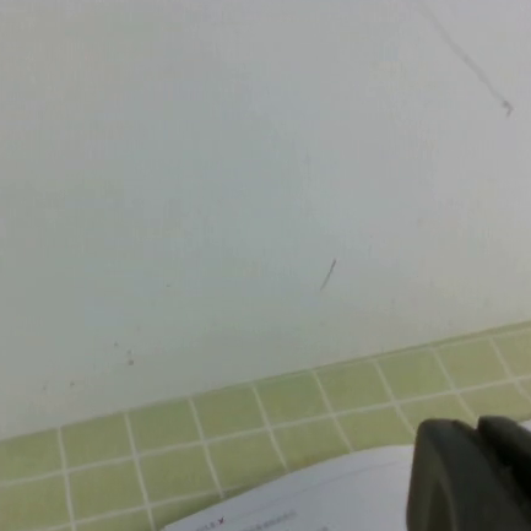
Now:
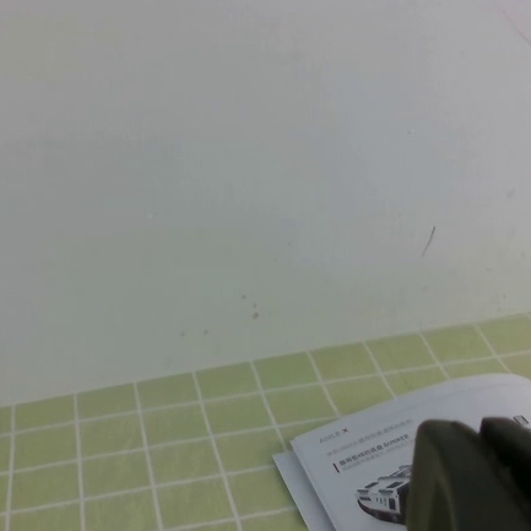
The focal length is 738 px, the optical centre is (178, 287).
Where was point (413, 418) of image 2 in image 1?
[297, 511]
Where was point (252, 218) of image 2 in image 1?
[116, 269]
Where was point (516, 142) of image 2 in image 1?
[421, 175]
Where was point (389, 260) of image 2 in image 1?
[279, 303]
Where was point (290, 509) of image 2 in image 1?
out of view
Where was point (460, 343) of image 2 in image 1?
[357, 386]
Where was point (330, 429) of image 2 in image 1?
[205, 518]
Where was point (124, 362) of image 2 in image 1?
out of view
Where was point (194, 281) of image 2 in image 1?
[51, 338]
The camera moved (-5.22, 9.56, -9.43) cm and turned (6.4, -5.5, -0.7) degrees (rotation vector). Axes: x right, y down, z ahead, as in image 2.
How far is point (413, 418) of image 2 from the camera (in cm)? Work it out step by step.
In image 1: (297, 511)
Lens distortion: small
Without the rotation = (297, 511) rotated by (-6.4, 5.5, 0.7) degrees = (374, 612)
Disparity in y = 612 - 418 = 194 px
Pixels from centre = 612 - 287 = 325 px
Depth = (focal length · move down - pixels from centre · move ahead) / disparity = (738 · 9.56 - 325 · (-9.43)) / 194 = (7055.28 - (-3064.75)) / 194 = 10120.03 / 194 = 52.2 cm
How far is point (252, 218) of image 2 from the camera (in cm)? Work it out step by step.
In image 1: (116, 269)
Lens distortion: small
Without the rotation = (116, 269) rotated by (-6.4, 5.5, 0.7) degrees = (187, 351)
Disparity in y = 351 - 218 = 133 px
Pixels from centre = 351 - 287 = 64 px
Depth = (focal length · move down - pixels from centre · move ahead) / disparity = (738 · 9.56 - 64 · (-9.43)) / 133 = (7055.28 - (-603.52)) / 133 = 7658.8 / 133 = 57.6 cm
